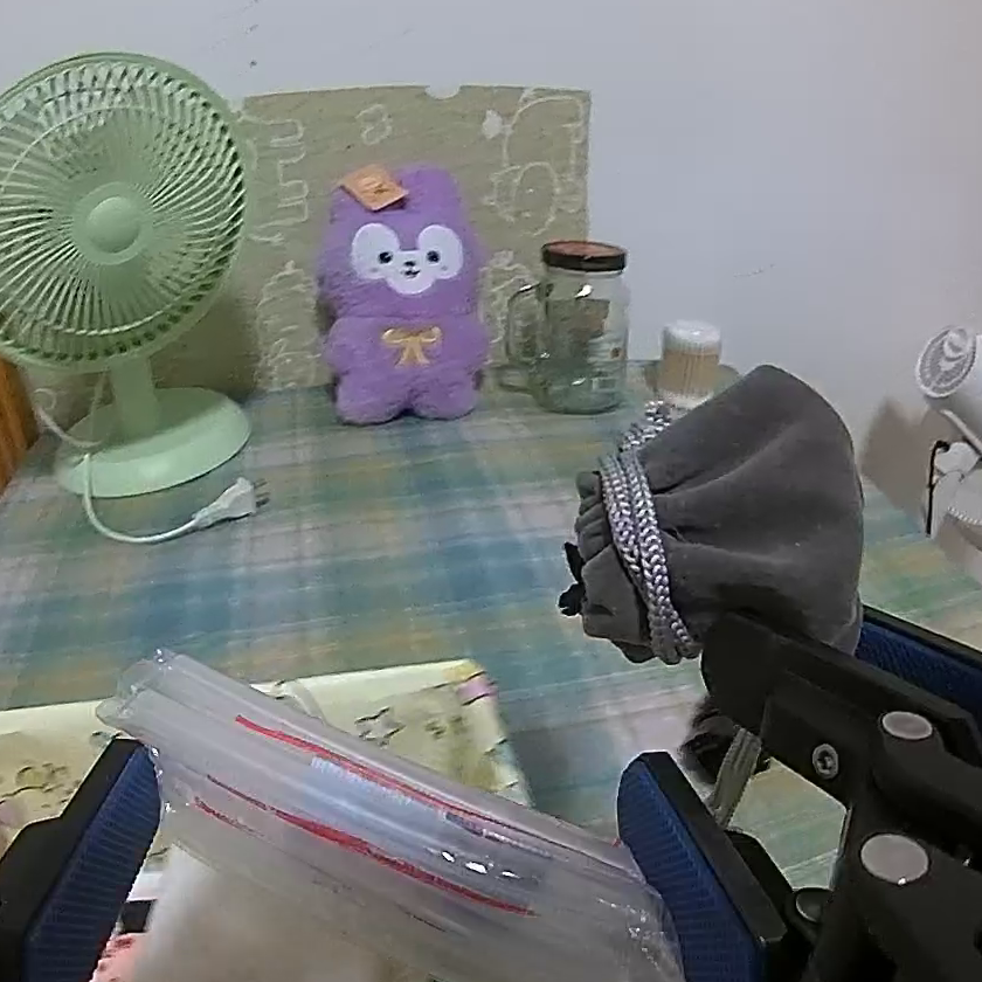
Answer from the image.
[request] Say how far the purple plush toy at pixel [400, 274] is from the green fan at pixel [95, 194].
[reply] 25.8 centimetres.
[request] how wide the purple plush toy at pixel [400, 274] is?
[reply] 13.0 centimetres.
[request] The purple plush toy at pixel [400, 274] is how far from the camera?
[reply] 54.5 centimetres.
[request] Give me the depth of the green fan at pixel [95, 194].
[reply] 36.7 centimetres.
